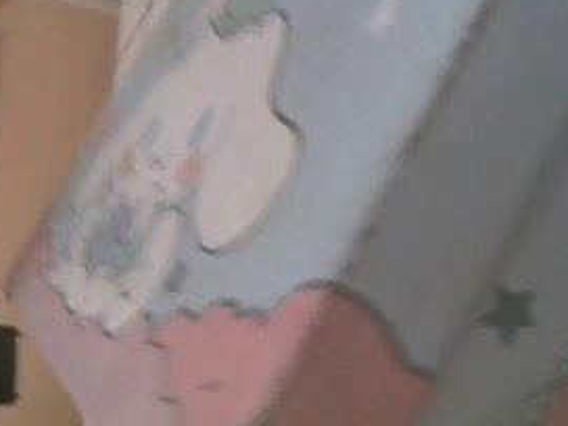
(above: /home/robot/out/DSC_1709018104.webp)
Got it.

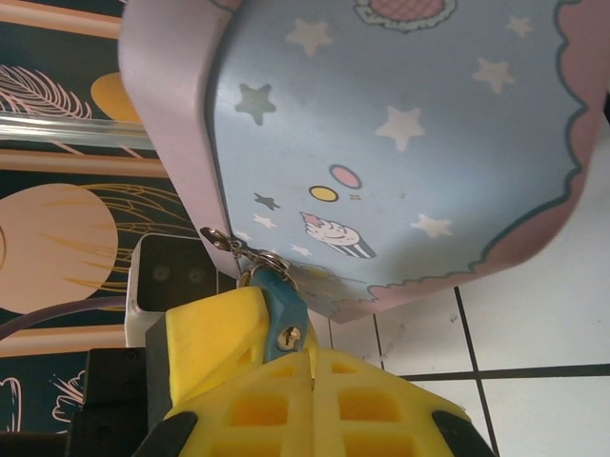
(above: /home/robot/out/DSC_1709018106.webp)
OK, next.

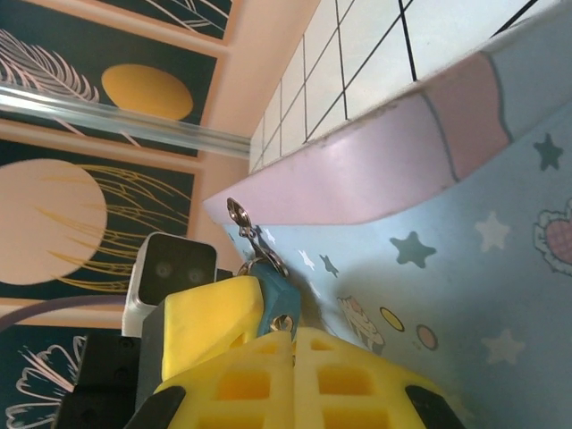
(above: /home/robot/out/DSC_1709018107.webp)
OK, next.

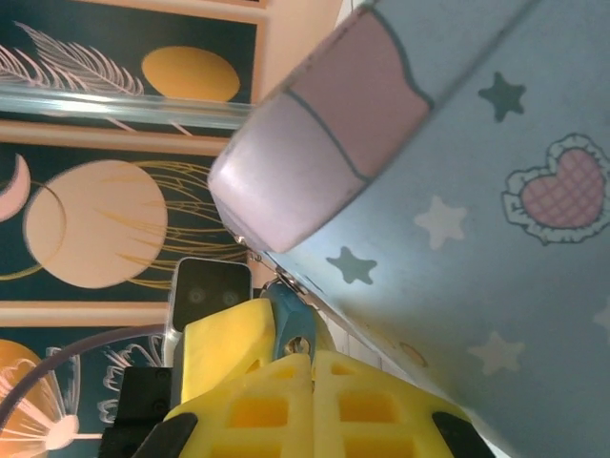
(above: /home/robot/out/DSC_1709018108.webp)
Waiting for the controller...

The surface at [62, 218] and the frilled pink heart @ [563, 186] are 81.3 cm apart.
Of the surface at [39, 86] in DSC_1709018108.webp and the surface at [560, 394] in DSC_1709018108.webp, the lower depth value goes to the surface at [560, 394] in DSC_1709018108.webp.
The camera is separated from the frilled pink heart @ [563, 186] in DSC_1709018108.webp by 6.1 cm.
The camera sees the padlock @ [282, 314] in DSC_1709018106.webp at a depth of 11.0 cm.
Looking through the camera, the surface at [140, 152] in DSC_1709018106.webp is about 81.0 cm away.
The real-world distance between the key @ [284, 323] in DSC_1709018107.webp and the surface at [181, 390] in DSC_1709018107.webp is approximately 5.0 cm.
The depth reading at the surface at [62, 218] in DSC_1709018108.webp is 70.2 cm.
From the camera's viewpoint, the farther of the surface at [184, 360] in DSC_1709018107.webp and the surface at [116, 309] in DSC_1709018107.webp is the surface at [116, 309] in DSC_1709018107.webp.
